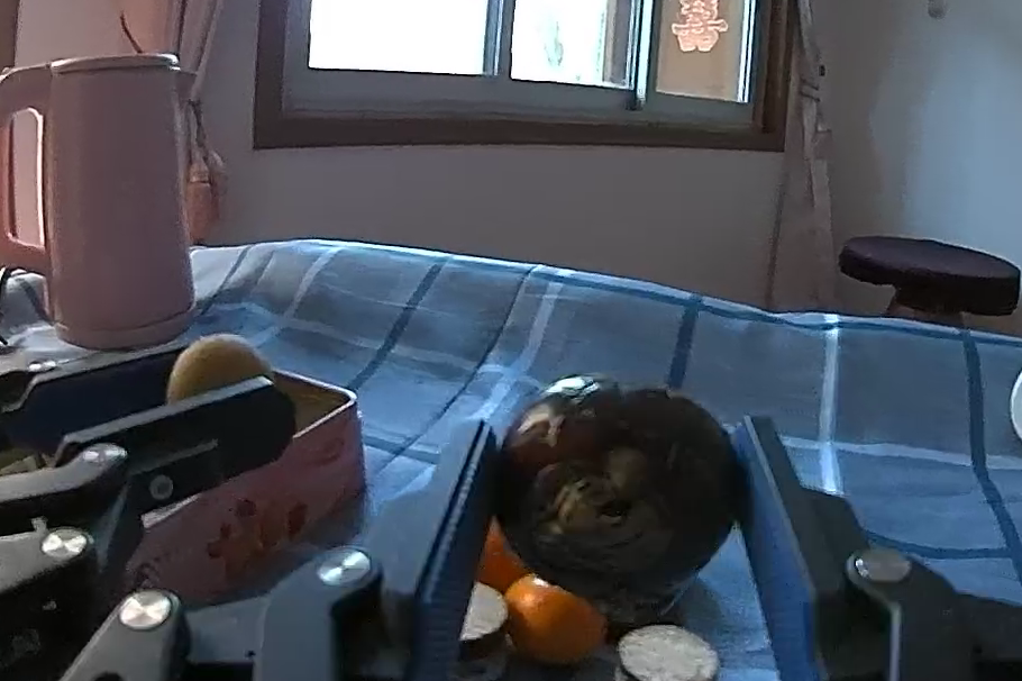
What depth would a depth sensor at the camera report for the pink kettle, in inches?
About 17.0in.
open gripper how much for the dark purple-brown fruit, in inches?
roughly 1.6in
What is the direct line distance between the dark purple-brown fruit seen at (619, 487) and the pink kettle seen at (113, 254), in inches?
I'd say 20.0in.
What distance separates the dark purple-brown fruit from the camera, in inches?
Approximately 3.9in.
